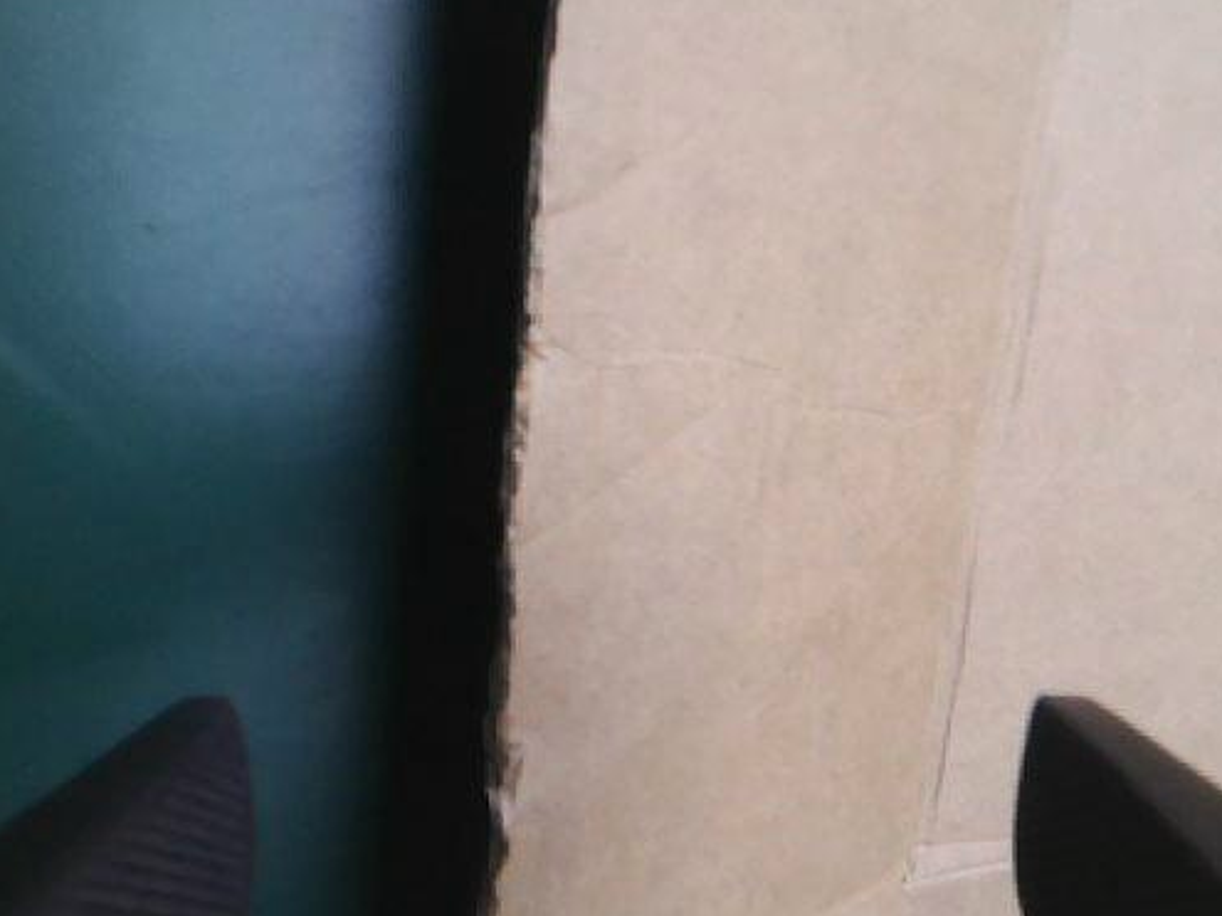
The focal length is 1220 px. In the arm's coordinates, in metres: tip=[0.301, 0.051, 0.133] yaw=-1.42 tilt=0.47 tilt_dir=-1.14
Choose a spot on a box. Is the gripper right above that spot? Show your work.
Box: at (768, 430)
Spot straight below the gripper: (456, 602)
Offset right in the image ≈ 0.051 m
Offset up in the image ≈ 0.020 m
Image right, in the arm's axes = (cos(yaw), sin(yaw)) = (cos(-1.42), sin(-1.42)) = (0.150, -0.989)
Image up, in the arm's axes = (-sin(yaw), cos(yaw)) = (0.989, 0.150)
Move = offset right × image right + offset up × image up = 0.051 × (0.150, -0.989) + 0.020 × (0.989, 0.150) = (0.027, -0.047) m
Goal = tip + move = (0.301, 0.051) + (0.027, -0.047) = (0.328, 0.004) m
Length of the move = √(0.027² + (-0.047)²) = 0.054 m
Lined up (within 0.02 m)? 0.054 ≥ 0.02, so no
